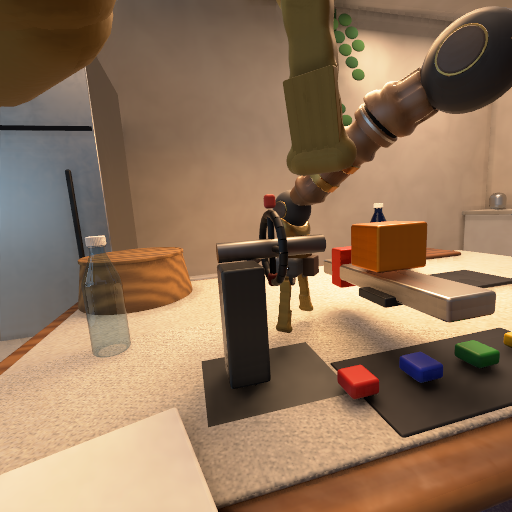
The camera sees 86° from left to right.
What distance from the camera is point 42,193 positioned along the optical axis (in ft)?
3.99

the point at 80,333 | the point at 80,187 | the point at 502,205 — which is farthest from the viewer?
the point at 502,205

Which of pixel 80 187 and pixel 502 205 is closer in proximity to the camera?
pixel 80 187

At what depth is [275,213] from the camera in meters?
0.37

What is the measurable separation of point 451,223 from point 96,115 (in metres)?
3.28

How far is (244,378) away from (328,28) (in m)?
0.38

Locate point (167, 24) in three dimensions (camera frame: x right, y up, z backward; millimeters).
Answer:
(-654, 1711, -2013)

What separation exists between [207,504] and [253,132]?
7.856 ft

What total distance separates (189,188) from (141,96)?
73.9 centimetres

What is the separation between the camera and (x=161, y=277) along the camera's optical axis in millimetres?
773

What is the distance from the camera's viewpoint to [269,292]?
2.743 ft

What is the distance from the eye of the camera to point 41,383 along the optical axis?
1.409 feet

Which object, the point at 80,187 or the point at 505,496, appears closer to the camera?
the point at 505,496

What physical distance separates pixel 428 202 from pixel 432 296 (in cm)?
294.1

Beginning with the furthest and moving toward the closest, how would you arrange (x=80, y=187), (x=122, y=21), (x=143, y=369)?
(x=122, y=21) > (x=80, y=187) > (x=143, y=369)

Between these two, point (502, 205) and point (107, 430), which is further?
point (502, 205)

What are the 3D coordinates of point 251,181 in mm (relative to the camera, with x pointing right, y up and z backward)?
(-38, 636, -2325)

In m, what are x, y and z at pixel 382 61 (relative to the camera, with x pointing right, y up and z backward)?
(1.144, 1.759, -2.464)

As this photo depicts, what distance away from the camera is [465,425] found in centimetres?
30.0

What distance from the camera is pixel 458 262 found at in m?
1.08

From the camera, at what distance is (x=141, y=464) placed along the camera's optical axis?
0.840ft

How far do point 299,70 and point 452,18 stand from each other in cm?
370.3

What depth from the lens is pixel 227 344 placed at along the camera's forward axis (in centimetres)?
37.3
